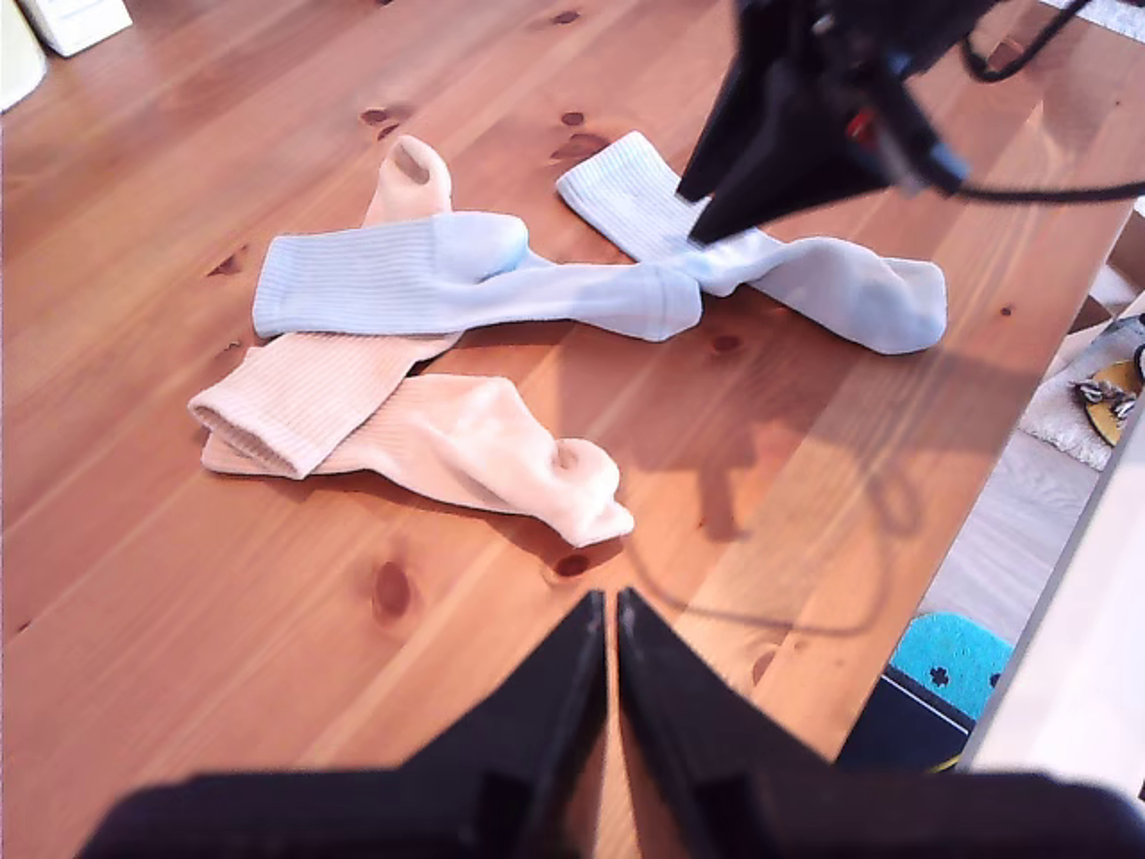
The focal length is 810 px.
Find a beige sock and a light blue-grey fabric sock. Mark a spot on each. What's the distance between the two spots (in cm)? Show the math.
Beige sock: pixel (458, 439), depth ≈ 39.5 cm
Light blue-grey fabric sock: pixel (448, 272), depth ≈ 43.1 cm
Difference across the image ≈ 8.9 cm
Depth difference = 43.1 − 39.5 = 3.6 cm
Total distance = √(difference across the image² + depth difference²) = √(8.9² + 3.6²) = 9.6 cm
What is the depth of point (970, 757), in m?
0.344
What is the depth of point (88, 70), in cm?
54.5
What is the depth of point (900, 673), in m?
1.065
